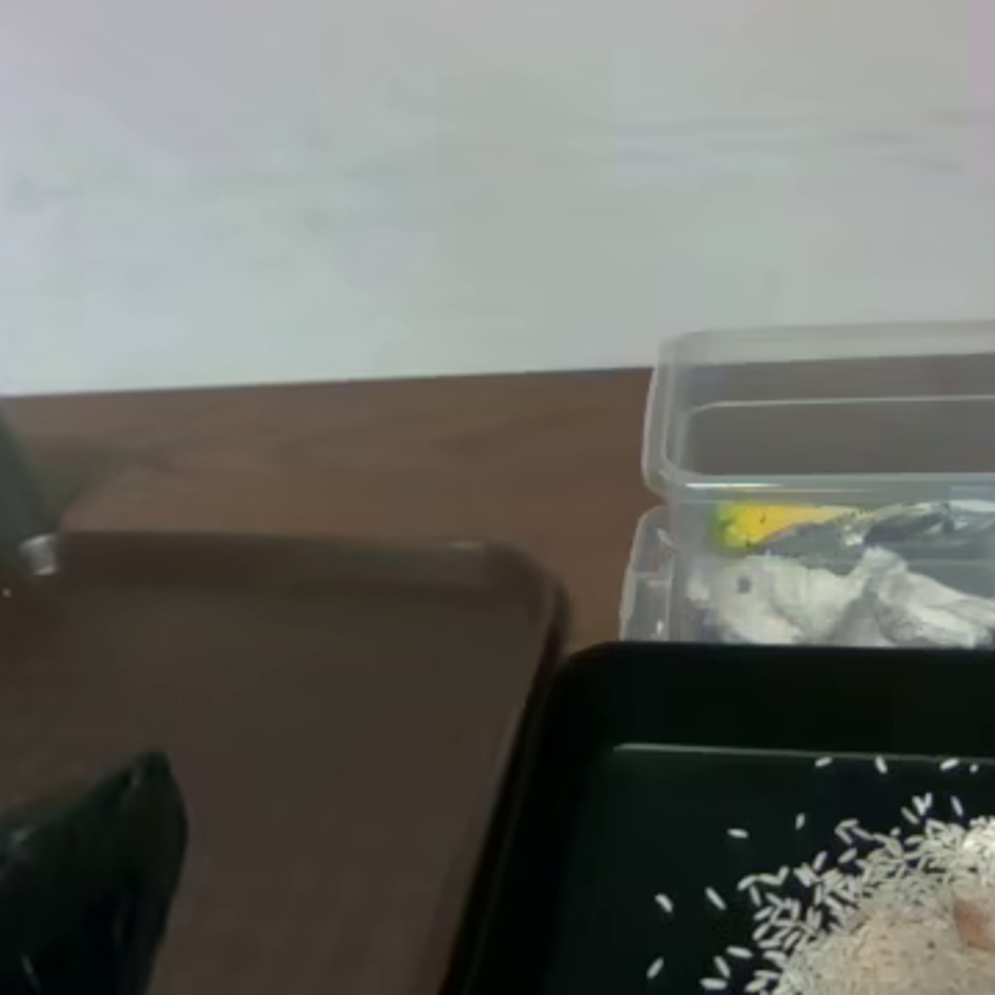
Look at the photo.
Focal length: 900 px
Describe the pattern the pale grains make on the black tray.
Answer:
They form a dense pile toward the lower right, with loose grains scattered around its edge.
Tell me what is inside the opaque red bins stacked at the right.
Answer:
The stacked bins at the right are clear rather than opaque red, and white crumpled material and something yellow show through them.
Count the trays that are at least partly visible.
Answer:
Two trays
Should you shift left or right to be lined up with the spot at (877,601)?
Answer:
I'd say right.
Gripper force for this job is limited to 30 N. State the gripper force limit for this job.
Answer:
30 N
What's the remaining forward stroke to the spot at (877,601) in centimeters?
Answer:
19.6 cm.
